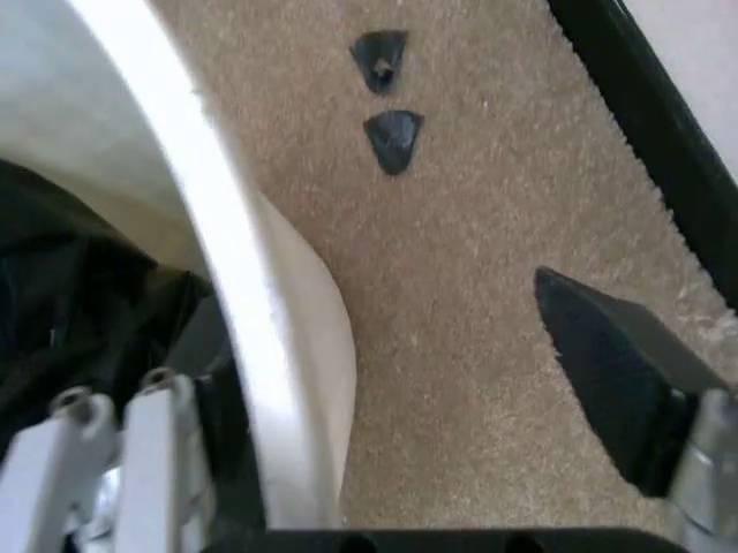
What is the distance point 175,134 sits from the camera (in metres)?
0.06

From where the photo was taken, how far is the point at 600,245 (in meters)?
0.31

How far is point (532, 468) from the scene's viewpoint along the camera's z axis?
30.6 cm

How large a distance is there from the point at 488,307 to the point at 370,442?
0.13m

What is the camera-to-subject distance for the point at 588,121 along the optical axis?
308 mm

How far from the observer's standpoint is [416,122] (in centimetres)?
32.5

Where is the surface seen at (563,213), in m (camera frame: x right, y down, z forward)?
(0.166, -0.040, 0.310)

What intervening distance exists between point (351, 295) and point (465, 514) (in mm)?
167

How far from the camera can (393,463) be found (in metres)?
0.32

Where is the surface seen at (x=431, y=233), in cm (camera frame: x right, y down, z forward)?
(5.9, -2.9, 32.2)

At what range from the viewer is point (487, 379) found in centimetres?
31.3

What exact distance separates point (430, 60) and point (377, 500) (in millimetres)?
286

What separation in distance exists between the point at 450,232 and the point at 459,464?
146mm

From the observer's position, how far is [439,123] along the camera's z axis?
0.32m

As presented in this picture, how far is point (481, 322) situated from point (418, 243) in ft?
0.24

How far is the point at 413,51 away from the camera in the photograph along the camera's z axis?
1.070 ft

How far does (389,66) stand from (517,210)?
0.14m

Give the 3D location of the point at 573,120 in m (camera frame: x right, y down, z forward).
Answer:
(0.175, -0.098, 0.310)
